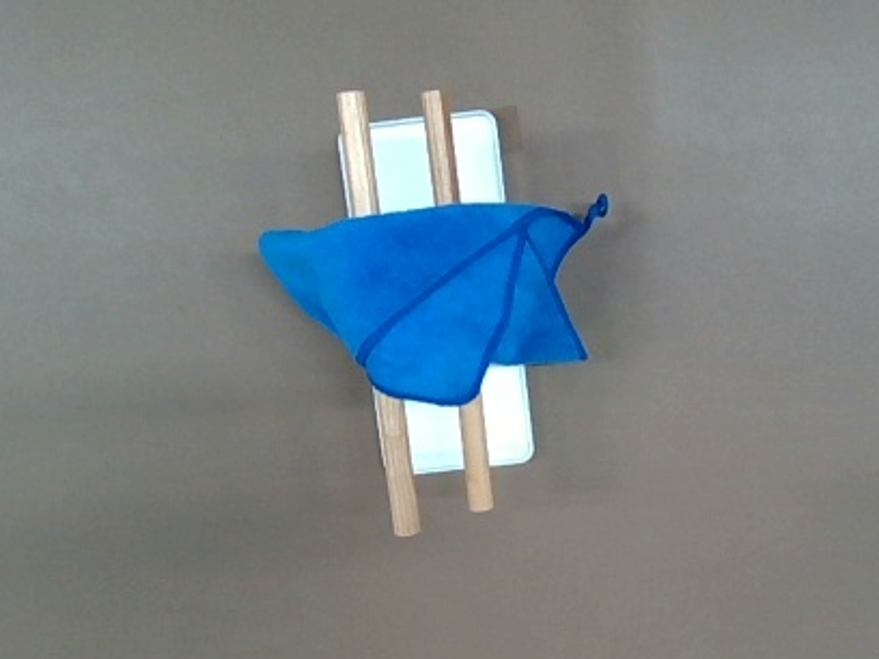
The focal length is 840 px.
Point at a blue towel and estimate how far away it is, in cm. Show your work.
Pixel: (434, 296)
Opposite edges: (431, 207), (456, 404)
Size in the image = sqrt((456 - 431)**2 + (404 - 207)**2) = 199 px
True size ~ 10.6 cm
Distance from the camera = focal length * true size / size in the image = 840 * 10.6 / 199 = 44.7 cm
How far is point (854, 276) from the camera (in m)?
0.565
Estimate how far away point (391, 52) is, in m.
0.545
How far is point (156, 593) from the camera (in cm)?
60.7
